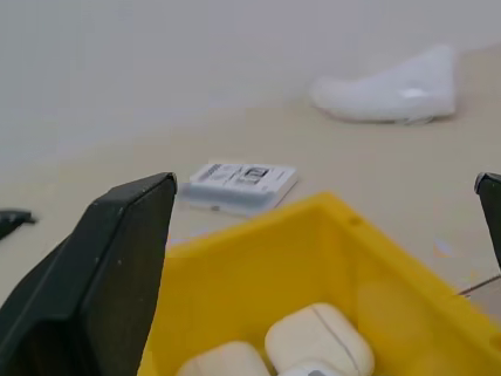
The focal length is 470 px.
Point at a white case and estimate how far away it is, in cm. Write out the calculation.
Location: (315, 333)
Edge pixels: (267, 333), (369, 347)
Size in the image = √((369 − 267)² + (347 − 333)²) = 103 px
Real size ≈ 4.8 cm
Depth = focal length × real size / size in the image = 470 × 4.8 / 103 = 21.9 cm
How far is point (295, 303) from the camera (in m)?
0.229
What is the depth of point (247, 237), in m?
0.217
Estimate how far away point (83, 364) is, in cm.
6.2
